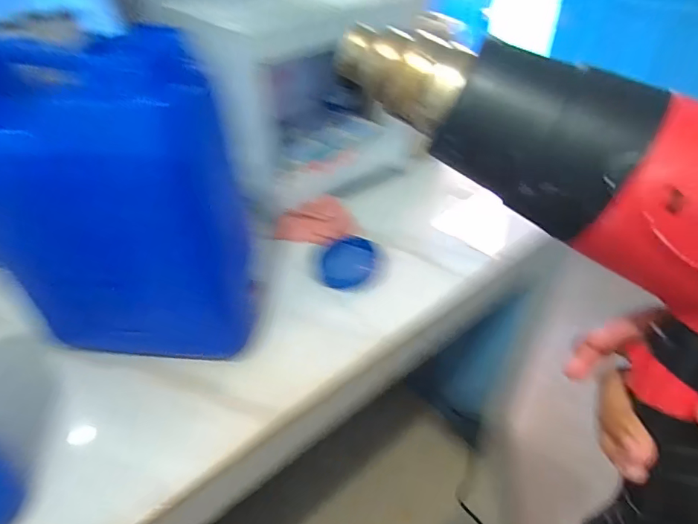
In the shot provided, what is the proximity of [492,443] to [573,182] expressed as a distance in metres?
1.126

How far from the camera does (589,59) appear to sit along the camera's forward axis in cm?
169.9

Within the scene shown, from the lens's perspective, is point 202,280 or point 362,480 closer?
point 202,280

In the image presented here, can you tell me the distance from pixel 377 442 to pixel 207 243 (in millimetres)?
975

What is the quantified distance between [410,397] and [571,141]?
1291 mm

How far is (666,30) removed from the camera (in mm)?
1505

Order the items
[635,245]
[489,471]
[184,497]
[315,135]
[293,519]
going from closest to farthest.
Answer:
[635,245] → [184,497] → [315,135] → [489,471] → [293,519]

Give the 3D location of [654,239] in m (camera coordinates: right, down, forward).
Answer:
(0.106, -0.008, 0.154)

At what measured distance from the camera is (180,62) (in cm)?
49.8

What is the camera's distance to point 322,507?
128.4cm

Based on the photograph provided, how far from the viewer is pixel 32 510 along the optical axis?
518 mm

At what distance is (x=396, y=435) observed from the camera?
135.5 centimetres

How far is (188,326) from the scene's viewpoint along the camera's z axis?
25.62 inches

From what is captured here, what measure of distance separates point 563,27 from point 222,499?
78.82 inches

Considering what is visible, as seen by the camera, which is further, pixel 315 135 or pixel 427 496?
pixel 427 496

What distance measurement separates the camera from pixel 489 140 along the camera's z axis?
171 millimetres

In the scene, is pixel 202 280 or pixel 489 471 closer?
pixel 202 280

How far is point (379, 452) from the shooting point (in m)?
1.345

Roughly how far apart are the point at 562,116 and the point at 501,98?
0.022 metres

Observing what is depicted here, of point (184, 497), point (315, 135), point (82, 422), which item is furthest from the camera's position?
point (315, 135)

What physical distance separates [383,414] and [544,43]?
1753mm

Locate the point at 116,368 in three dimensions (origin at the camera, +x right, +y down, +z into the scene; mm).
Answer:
(-337, 153, 642)

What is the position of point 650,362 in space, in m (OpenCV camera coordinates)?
(0.129, 0.043, 0.190)
